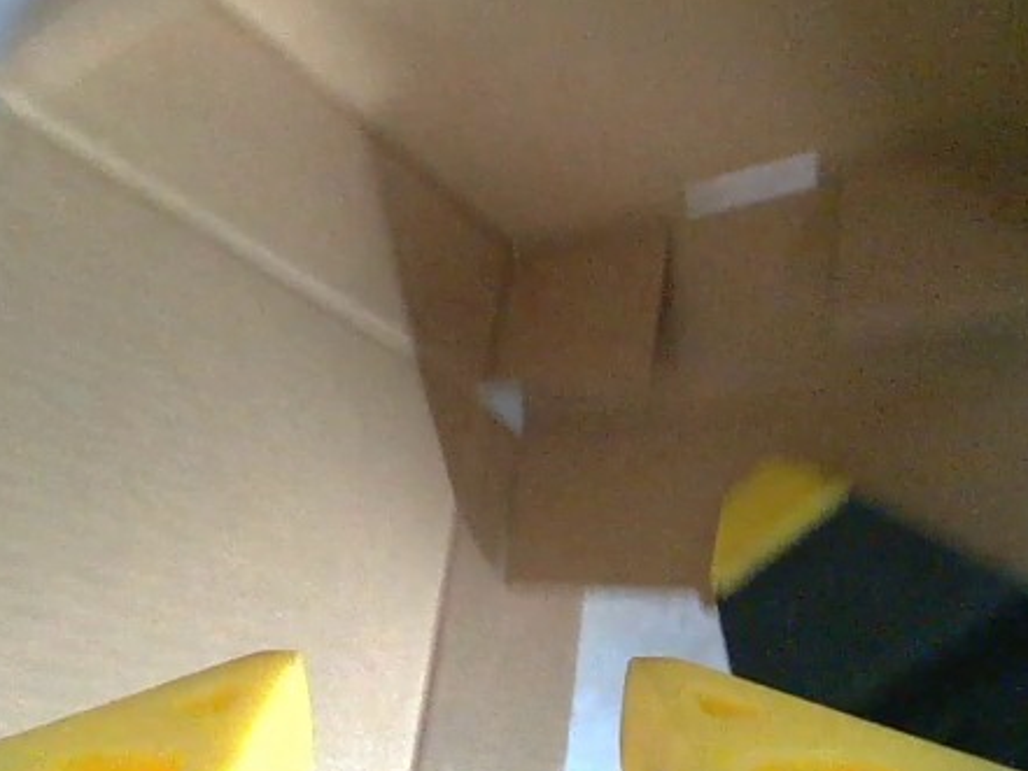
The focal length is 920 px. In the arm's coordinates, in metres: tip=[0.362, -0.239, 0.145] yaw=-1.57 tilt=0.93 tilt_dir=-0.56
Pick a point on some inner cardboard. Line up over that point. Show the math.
Inner cardboard: pixel (150, 499)
Spot straight below the gripper: (116, 670)
Gap right in the image ≈ 0.003 m
Gap up in the image ≈ 0.037 m
Image right, in the arm's axes = (cos(yaw), sin(yaw)) = (cos(-1.57), sin(-1.57)) = (0.001, -1.000)
Image up, in the arm's axes = (-sin(yaw), cos(yaw)) = (1.000, 0.001)
Move = gap right × image right + gap up × image up = 0.003 × (0.001, -1.000) + 0.037 × (1.000, 0.001) = (0.037, -0.003) m
Goal = tip + move = (0.362, -0.239) + (0.037, -0.003) = (0.399, -0.242) m
Length of the move = √(0.037² + (-0.003)²) = 0.037 m
Lined up to begin with (within 0.02 m)? 0.037 ≥ 0.02, so no
